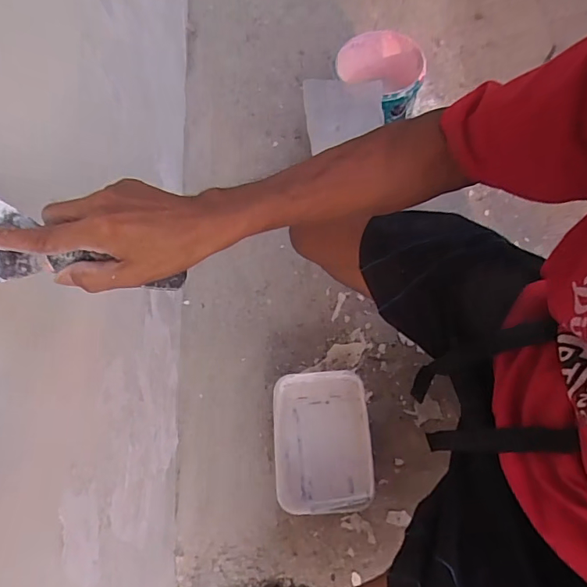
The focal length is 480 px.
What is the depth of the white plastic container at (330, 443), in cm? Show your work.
Edges: (324, 371), (324, 515)
Actual span ~ 21.5 cm
Apparent span = 515 - 371 = 144 px
Distance from the camera = focal length * actual span / apparent span = 480 * 21.5 / 144 = 71.7 cm
